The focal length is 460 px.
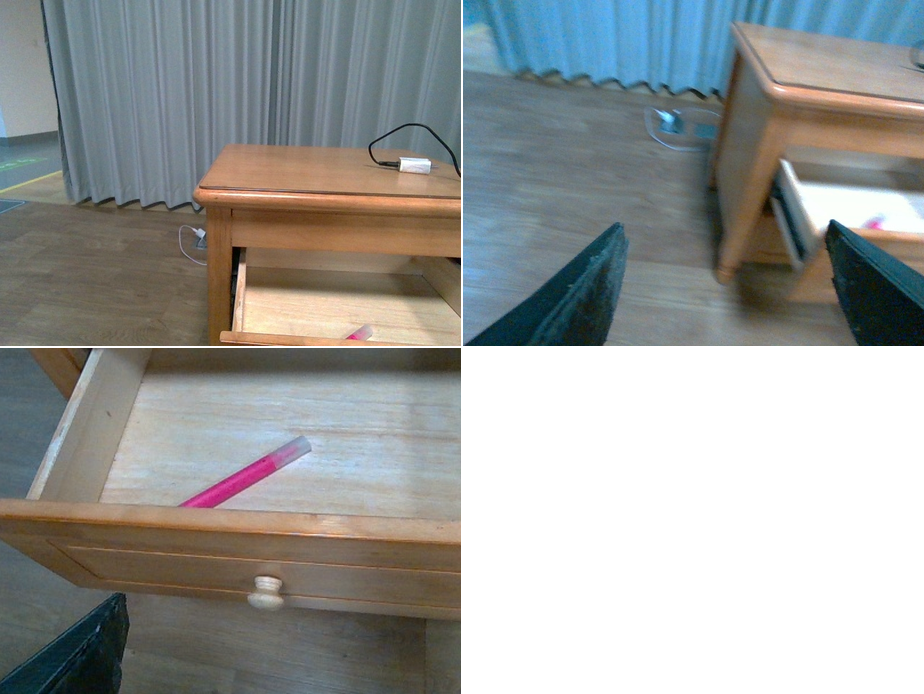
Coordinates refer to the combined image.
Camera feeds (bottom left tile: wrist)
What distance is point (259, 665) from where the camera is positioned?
60.7 cm

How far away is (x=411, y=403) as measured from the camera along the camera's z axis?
38.2 centimetres

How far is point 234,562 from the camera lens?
286 millimetres

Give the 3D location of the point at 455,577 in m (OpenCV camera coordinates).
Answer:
(0.129, 0.032, 0.252)

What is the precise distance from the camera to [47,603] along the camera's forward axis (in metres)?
0.73

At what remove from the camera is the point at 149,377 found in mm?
461

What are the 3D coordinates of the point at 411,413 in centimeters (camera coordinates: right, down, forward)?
(15.6, -9.3, 37.8)

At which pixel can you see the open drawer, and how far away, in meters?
[382, 579], 0.271 meters

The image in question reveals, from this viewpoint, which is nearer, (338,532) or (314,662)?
(338,532)

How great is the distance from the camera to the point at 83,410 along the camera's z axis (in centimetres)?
36.9

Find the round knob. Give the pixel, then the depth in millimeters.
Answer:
(265, 590), 297 millimeters

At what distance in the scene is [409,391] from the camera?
1.271 feet

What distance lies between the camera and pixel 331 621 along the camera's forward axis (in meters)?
0.61

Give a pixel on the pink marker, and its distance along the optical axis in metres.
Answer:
(242, 476), 0.375 metres

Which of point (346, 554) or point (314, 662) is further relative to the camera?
point (314, 662)

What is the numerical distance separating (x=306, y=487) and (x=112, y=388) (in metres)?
0.19

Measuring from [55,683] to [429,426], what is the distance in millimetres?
368

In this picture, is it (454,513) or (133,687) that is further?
(133,687)

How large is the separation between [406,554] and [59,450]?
10.02 inches

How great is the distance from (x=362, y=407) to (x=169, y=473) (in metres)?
0.18
